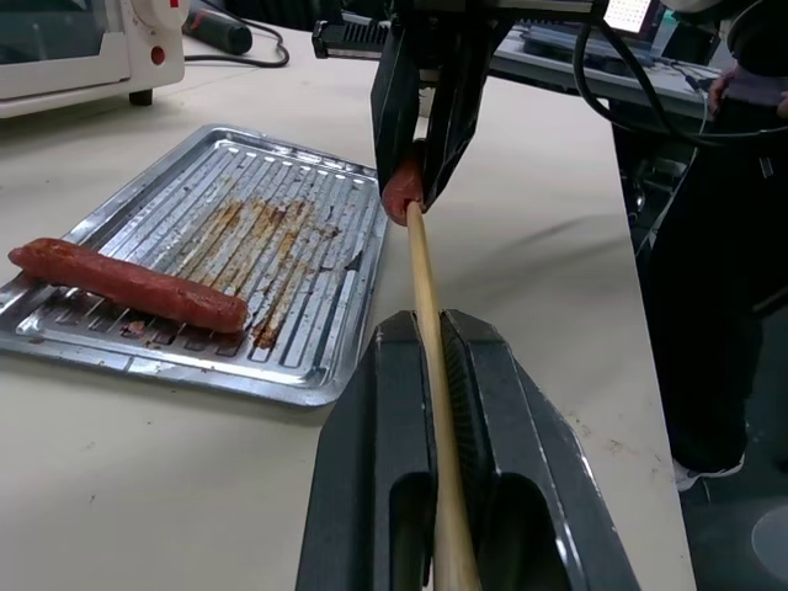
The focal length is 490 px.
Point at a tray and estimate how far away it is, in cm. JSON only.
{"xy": [261, 218], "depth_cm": 27.5}
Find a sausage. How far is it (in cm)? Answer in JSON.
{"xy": [56, 261], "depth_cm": 19.1}
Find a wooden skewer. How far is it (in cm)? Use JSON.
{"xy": [456, 573], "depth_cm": 6.2}
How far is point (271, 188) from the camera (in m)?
0.30
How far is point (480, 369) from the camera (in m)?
0.07
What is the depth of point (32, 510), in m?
0.14
